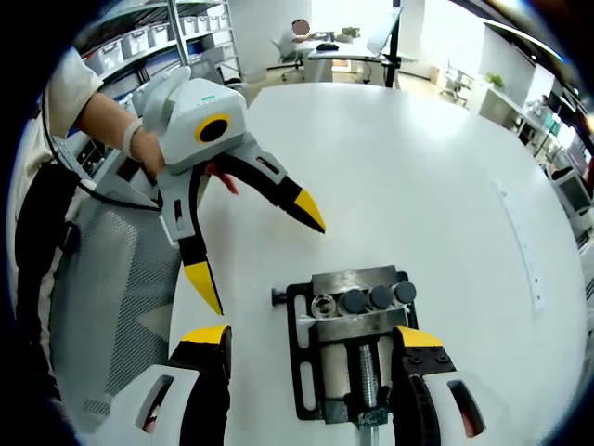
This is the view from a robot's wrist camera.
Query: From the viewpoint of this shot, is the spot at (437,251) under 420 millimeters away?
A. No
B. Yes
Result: B. Yes
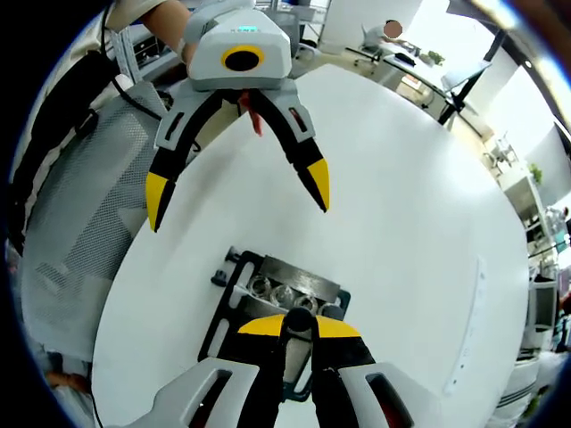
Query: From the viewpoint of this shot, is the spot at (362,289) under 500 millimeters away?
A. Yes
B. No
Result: A. Yes
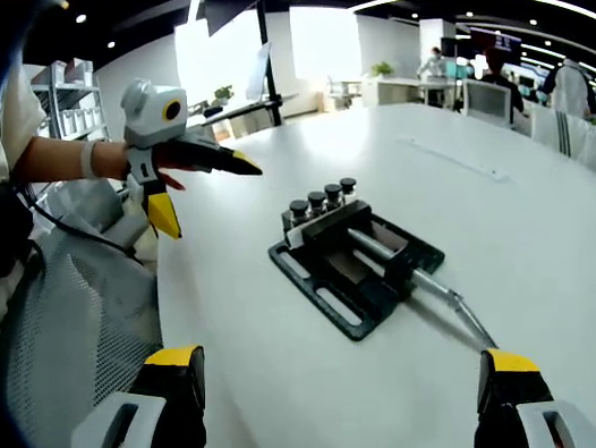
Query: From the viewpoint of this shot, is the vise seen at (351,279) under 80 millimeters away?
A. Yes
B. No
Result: B. No
